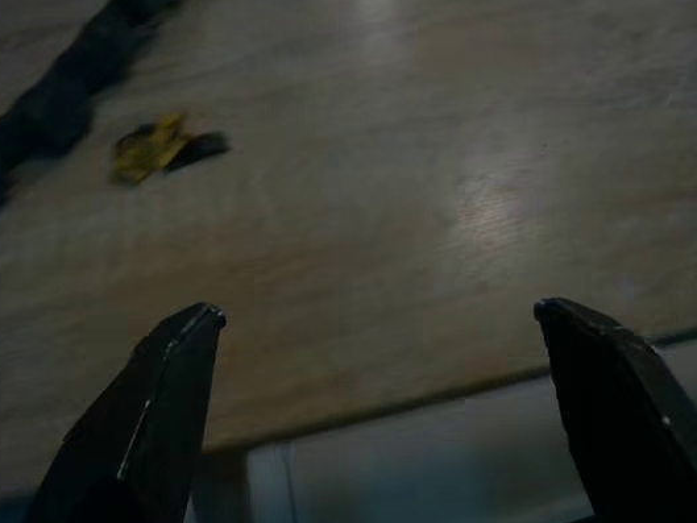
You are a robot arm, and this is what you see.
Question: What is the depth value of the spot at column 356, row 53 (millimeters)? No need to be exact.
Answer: 269 millimetres

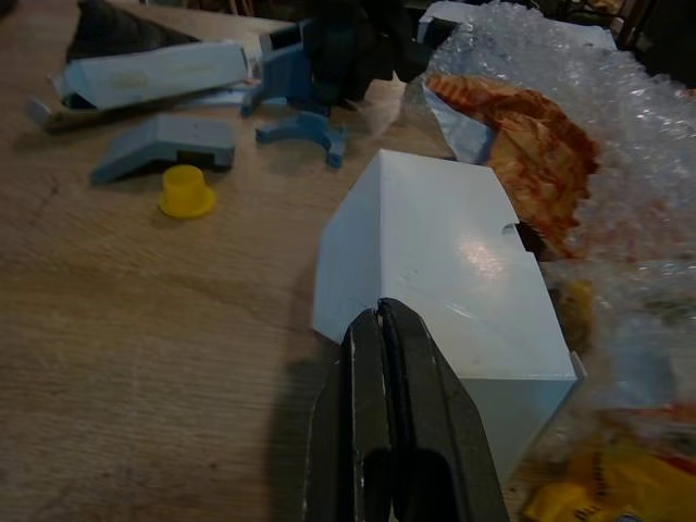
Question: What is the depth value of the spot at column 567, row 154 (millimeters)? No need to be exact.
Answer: 187 millimetres

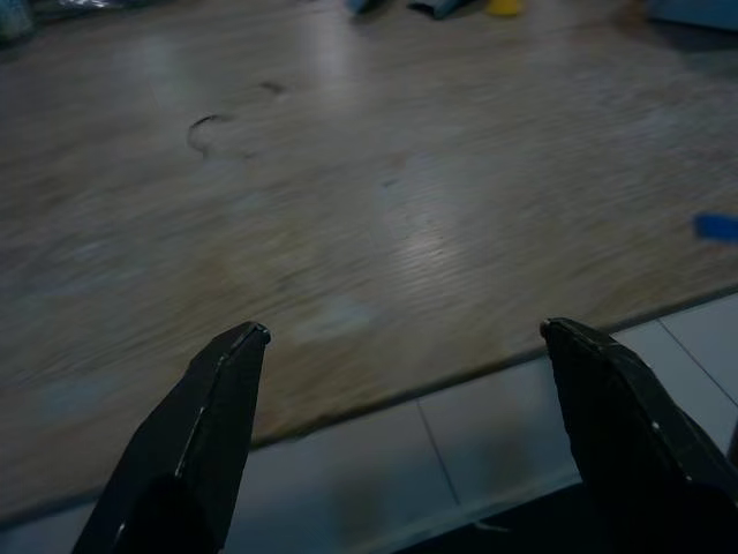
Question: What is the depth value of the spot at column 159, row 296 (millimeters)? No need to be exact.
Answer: 189 millimetres

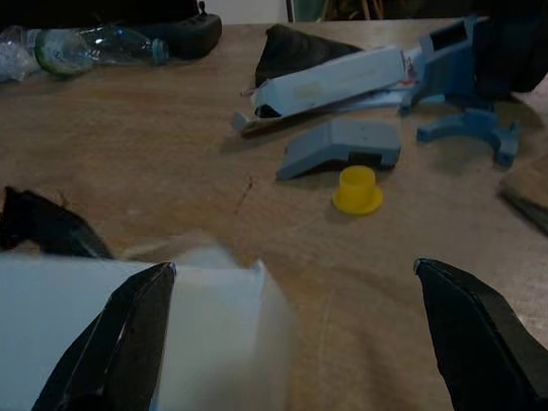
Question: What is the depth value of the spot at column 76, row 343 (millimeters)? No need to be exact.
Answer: 72 millimetres

